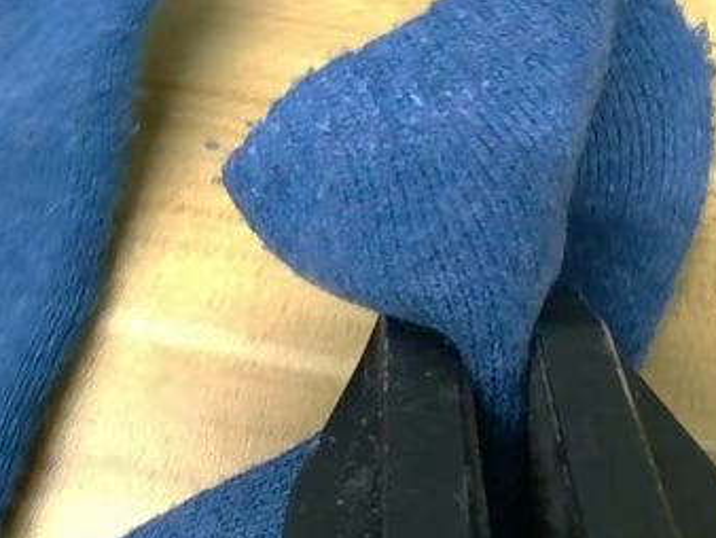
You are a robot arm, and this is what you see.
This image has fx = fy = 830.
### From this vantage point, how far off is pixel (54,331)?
approximately 120 mm

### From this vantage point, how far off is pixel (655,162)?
approximately 102 mm

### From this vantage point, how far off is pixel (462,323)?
approximately 74 mm

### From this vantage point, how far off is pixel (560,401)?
approximately 68 mm

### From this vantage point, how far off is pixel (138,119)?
approximately 132 mm

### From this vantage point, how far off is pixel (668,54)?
approximately 104 mm

